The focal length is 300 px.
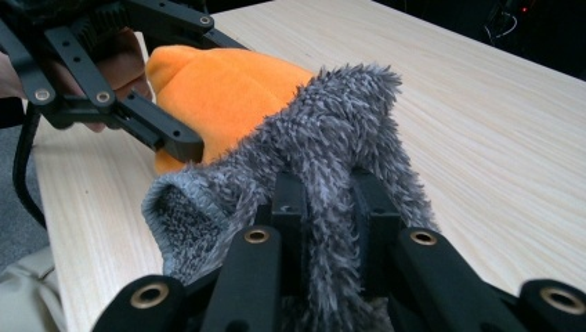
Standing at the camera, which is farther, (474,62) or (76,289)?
(474,62)

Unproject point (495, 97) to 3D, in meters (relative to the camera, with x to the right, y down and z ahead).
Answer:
(0.249, -0.084, 0.366)

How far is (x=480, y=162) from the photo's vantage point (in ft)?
0.941

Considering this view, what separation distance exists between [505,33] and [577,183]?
1.688m

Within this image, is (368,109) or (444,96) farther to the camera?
(444,96)

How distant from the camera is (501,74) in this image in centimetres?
40.6

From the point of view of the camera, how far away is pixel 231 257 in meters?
0.062

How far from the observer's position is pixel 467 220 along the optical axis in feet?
0.787

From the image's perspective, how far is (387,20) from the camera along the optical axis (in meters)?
0.537

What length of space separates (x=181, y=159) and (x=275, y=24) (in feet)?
1.442

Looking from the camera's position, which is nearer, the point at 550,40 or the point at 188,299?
the point at 188,299

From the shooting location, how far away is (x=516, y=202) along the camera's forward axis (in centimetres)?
25.3

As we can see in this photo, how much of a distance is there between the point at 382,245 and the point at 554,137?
0.354m

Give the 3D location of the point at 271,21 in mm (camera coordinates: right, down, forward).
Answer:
(-37, -252, 524)

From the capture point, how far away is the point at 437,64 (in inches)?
16.61

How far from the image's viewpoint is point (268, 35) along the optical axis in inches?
19.03

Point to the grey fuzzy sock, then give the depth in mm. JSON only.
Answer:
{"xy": [325, 139], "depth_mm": 88}

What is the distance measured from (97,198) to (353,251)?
0.249 meters
